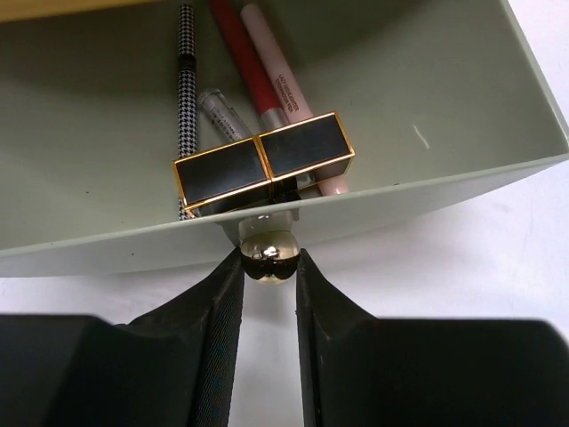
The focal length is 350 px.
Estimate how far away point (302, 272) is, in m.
0.116
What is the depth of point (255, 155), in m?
0.138
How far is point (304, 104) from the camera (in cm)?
17.8
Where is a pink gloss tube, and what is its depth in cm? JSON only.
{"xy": [293, 101], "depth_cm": 17.8}
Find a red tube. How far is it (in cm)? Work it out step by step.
Position in the image: (240, 44)
Edges: (233, 59), (254, 49)
Span in the image = √((254 - 233)² + (59 - 49)²) = 23 px
Real span ≈ 1.3 cm
Distance from the camera = focal length · real span / span in the image = 350 · 1.3 / 23 = 19.8 cm
